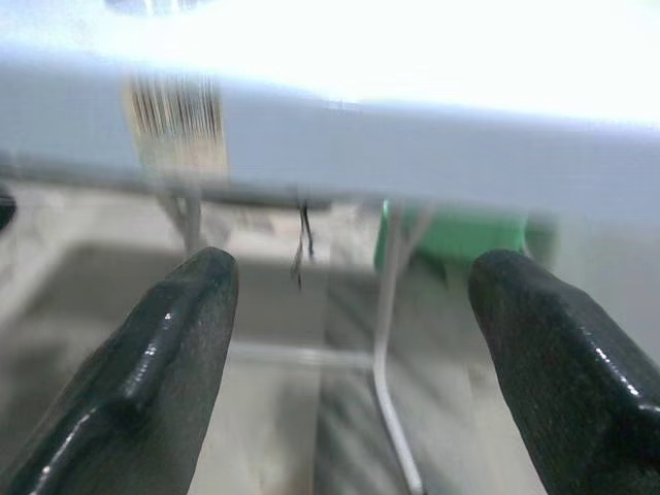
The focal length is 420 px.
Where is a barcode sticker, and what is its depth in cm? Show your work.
Location: (175, 112)
Endpoints: (132, 129), (222, 125)
Apparent size = sqrt((222 - 132)^2 + (129 - 125)^2) = 90 px
True size: about 3.1 cm
Distance = focal length * true size / apparent size = 420 * 3.1 / 90 = 14.5 cm
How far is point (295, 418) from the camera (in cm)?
84.5
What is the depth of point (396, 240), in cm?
65.0
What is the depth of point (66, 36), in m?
0.16
